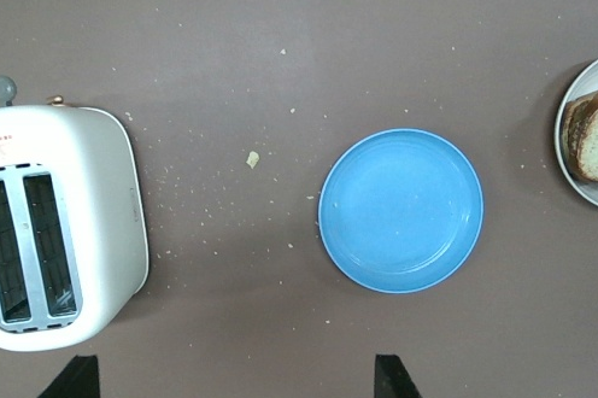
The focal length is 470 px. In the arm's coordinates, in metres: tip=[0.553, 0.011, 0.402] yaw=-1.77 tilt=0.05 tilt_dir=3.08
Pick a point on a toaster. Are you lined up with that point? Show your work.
Toaster: at (48, 250)
Going straight down, the gripper lands at: (257, 193)
Gap right in the image ≈ -0.193 m
Gap up in the image ≈ -0.028 m
Image right, in the arm's axes = (cos(yaw), sin(yaw)) = (cos(-1.77), sin(-1.77)) = (-0.198, -0.980)
Image up, in the arm's axes = (-sin(yaw), cos(yaw)) = (0.980, -0.198)
Move = gap right × image right + gap up × image up = -0.193 × (-0.198, -0.980) + (-0.028) × (0.980, -0.198) = (0.011, 0.195) m
New position = tip + move = (0.553, 0.011) + (0.011, 0.195) = (0.564, 0.206) m
Length of the move = √(0.011² + 0.195²) = 0.195 m
Lined up (within 0.02 m)? 0.195 ≥ 0.02, so no
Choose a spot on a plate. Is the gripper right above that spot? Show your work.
Plate: at (402, 200)
Going straight down, the gripper lands at: (257, 193)
Gap right in the image ≈ 0.176 m
Gap up in the image ≈ -0.013 m
Image right, in the arm's axes = (cos(yaw), sin(yaw)) = (cos(-1.77), sin(-1.77)) = (-0.198, -0.980)
Image up, in the arm's axes = (-sin(yaw), cos(yaw)) = (0.980, -0.198)
Move = gap right × image right + gap up × image up = 0.176 × (-0.198, -0.980) + (-0.013) × (0.980, -0.198) = (-0.048, -0.170) m
New position = tip + move = (0.553, 0.011) + (-0.048, -0.170) = (0.505, -0.159) m
Length of the move = √((-0.048)² + (-0.170)²) = 0.177 m
Lined up (within 0.02 m)? 0.177 ≥ 0.02, so no
